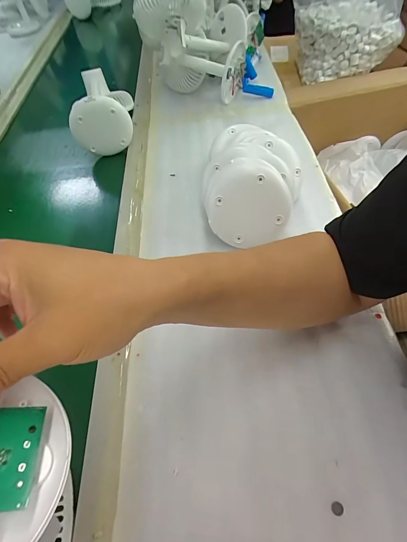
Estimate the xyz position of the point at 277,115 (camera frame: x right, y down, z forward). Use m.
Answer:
(0.149, -0.311, 0.610)

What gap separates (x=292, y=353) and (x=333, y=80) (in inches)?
31.07

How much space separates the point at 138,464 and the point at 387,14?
0.99 metres

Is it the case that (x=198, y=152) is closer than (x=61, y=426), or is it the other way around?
(x=61, y=426)

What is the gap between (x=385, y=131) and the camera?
2.556 feet

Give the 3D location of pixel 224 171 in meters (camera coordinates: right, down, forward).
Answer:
(0.027, -0.129, 0.394)

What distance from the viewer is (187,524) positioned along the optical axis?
25.9 cm

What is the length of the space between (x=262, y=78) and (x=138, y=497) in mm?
876

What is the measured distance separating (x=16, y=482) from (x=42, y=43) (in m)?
1.53

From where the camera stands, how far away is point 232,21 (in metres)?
0.70

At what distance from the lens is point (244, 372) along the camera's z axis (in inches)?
12.30

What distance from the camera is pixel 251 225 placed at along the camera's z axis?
0.40m

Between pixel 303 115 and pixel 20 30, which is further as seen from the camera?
pixel 20 30

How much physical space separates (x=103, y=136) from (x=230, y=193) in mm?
325

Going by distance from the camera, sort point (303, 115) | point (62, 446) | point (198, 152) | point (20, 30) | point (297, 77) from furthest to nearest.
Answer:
point (20, 30)
point (297, 77)
point (303, 115)
point (198, 152)
point (62, 446)

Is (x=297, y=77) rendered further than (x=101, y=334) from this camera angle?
Yes

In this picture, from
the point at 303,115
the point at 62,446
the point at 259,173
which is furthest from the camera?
the point at 303,115

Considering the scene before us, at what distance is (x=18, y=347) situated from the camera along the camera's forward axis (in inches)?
5.83

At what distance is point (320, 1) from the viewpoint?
71.7 centimetres

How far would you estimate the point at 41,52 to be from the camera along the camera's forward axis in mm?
1198

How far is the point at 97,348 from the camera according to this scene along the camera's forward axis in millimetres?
162

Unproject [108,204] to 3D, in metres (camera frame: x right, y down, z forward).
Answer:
(-0.201, -0.142, 0.649)

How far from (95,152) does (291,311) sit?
1.715 feet
